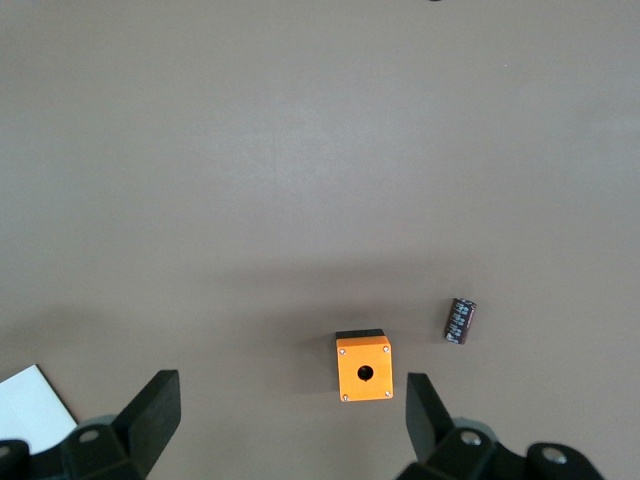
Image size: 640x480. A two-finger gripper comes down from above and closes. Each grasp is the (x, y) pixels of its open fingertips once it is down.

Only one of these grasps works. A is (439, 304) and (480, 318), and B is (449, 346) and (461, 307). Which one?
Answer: A

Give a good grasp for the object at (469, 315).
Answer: [[443, 309], [471, 330]]

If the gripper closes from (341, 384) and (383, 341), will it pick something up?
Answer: No

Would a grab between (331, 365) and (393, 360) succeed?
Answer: Yes

